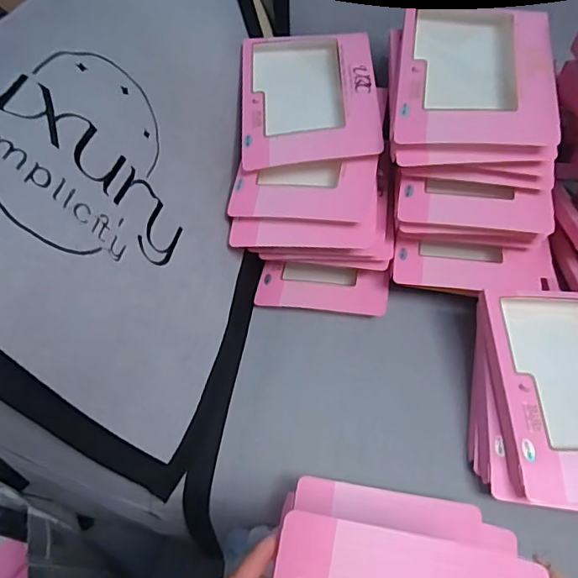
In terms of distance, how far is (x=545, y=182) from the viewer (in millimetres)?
546

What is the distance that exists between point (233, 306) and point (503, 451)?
1.014ft

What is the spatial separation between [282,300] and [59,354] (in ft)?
0.963

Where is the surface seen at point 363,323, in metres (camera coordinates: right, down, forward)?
(0.087, 0.040, 0.598)

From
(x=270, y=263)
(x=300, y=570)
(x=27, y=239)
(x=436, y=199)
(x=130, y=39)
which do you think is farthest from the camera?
(x=270, y=263)

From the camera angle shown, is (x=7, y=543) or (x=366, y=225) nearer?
(x=366, y=225)

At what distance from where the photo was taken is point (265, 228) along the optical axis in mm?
571

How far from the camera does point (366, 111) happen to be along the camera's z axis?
58.8 centimetres

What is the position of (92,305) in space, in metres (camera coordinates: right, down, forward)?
(-0.158, 0.013, 0.413)

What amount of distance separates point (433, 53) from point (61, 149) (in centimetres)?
40.5

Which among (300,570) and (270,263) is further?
(270,263)

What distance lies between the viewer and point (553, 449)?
442 mm

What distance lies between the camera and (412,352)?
22.32 inches

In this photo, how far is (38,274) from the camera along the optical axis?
369 millimetres

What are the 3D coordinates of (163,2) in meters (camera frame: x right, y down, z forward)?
(-0.138, -0.315, 0.561)

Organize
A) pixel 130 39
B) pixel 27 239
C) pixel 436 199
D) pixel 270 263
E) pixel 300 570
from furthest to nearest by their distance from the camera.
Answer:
pixel 270 263 > pixel 436 199 > pixel 130 39 > pixel 27 239 > pixel 300 570

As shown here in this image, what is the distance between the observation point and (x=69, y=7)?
475mm

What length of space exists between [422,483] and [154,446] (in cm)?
25.3

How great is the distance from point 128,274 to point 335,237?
8.93 inches

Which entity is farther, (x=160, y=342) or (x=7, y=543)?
(x=7, y=543)

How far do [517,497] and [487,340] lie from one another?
0.150 metres

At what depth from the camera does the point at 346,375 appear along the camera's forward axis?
1.826 ft

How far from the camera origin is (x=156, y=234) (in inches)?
18.92
